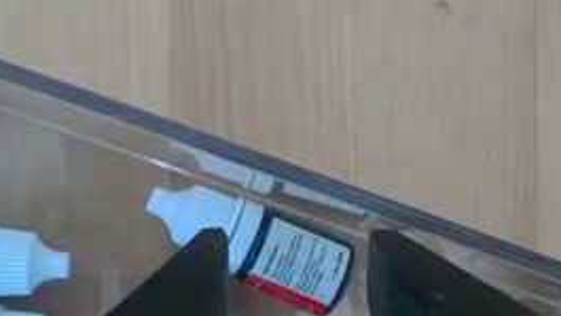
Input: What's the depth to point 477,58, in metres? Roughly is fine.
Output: 0.18 metres.
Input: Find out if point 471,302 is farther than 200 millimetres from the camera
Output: No.
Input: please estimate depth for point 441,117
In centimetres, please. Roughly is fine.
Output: 18 centimetres.
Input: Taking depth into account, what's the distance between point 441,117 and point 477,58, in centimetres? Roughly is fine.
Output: 2 centimetres.
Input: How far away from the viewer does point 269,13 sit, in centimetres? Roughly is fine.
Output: 17 centimetres.
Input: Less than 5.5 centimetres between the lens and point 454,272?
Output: No.
